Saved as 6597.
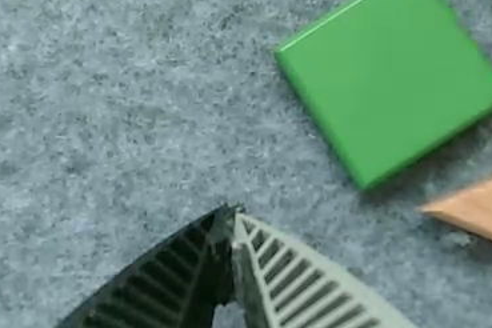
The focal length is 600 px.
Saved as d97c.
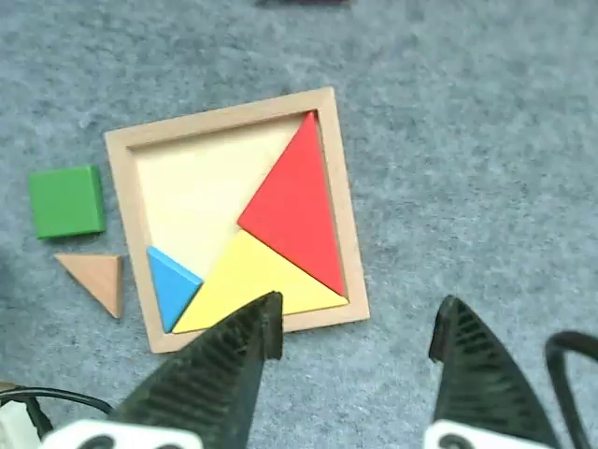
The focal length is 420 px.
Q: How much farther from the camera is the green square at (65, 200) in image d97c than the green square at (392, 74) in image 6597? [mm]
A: 103 mm.
